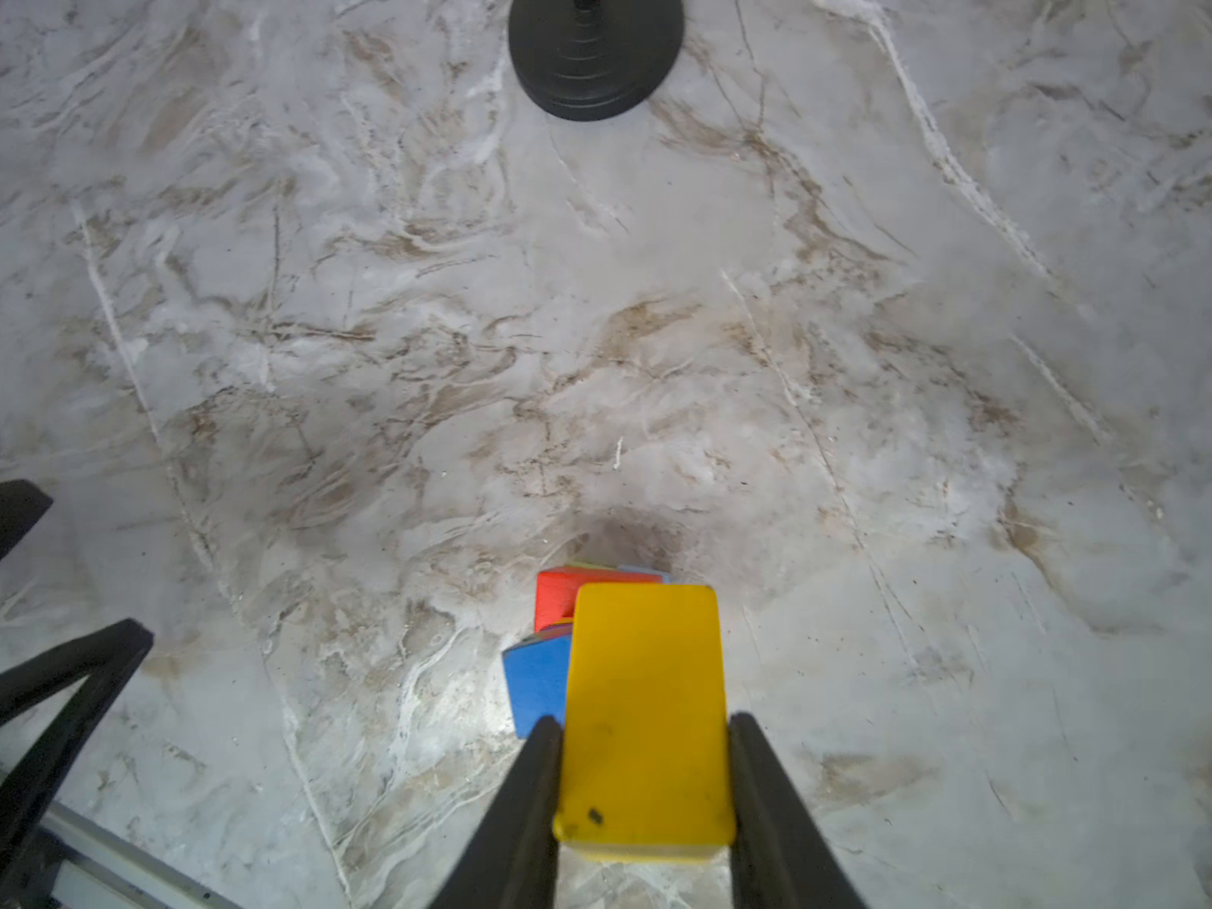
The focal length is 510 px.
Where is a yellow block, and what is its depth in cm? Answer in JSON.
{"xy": [643, 759], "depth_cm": 8.5}
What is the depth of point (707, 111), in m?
0.316
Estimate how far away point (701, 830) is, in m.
0.080
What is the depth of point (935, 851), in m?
0.251
